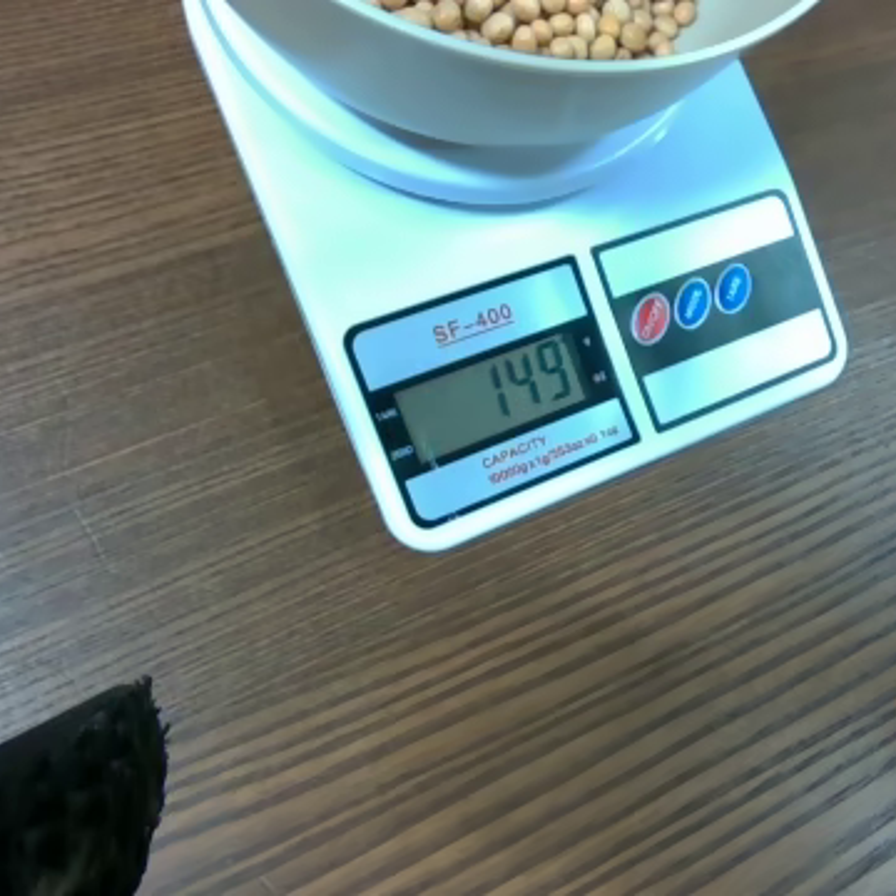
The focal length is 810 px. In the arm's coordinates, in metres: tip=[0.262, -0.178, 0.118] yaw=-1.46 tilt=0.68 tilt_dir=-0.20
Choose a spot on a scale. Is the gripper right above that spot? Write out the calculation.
Scale: at (581, 374)
Where the gripper would land: (440, 657)
Offset right in the picture ≈ 0.034 m
Offset up in the picture ≈ 0.077 m
Picture right, in the arm's axes = (cos(yaw), sin(yaw)) = (cos(-1.46), sin(-1.46)) = (0.111, -0.994)
Picture up, in the arm's axes = (-sin(yaw), cos(yaw)) = (0.994, 0.111)
Move = offset right * picture right + offset up * picture up = 0.034 * (0.111, -0.994) + 0.077 * (0.994, 0.111) = (0.080, -0.025) m
Goal = tip + move = (0.262, -0.178) + (0.080, -0.025) = (0.342, -0.203) m
Length of the move = sqrt(0.080^2 + (-0.025)^2) = 0.084 m
Lined up (within 0.02 m)? 0.084 >= 0.02, so no
